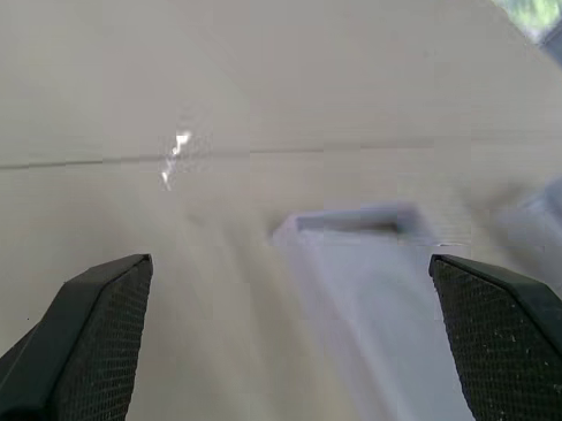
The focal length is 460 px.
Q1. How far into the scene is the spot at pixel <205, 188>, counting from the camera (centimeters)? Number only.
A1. 22.1

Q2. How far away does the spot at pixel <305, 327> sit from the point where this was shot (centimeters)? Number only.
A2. 19.8

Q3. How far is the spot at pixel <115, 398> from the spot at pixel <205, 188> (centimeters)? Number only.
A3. 15.3

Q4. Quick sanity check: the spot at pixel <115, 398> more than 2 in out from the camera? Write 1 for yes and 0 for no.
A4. 1

